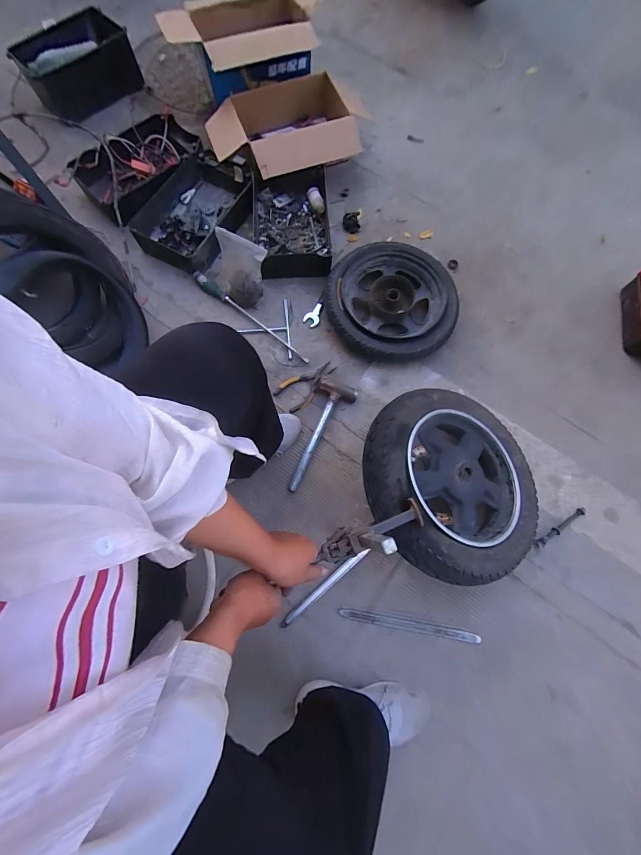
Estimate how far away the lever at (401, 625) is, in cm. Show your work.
Edges: (338, 611), (481, 638)
True size across the view ≈ 30.6 cm
Apparent size = √((481 − 338)² + (638 − 611)²) = 146 px
Focal length ≈ 330 px
Distance from the camera = focal length × true size ÷ apparent size = 330 × 30.6 ÷ 146 = 69.2 cm
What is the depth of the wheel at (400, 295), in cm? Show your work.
Edges: (323, 302), (459, 302)
True size across the view ≈ 35.8 cm
Apparent size = 459 − 323 = 136 px
Distance from the camera = focal length × true size ÷ apparent size = 330 × 35.8 ÷ 136 = 86.9 cm
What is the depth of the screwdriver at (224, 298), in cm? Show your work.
Edges: (193, 274), (308, 361)
True size across the view ≈ 38.7 cm
Apparent size = √((308 − 193)² + (361 − 274)²) = 144 px
Distance from the camera = focal length × true size ÷ apparent size = 330 × 38.7 ÷ 144 = 88.7 cm
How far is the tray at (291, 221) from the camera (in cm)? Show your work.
Edges: (291, 173), (291, 278)
True size across the view ≈ 30.0 cm
Apparent size = 278 − 173 = 105 px
Distance from the camera = focal length × true size ÷ apparent size = 330 × 30.0 ÷ 105 = 94.3 cm
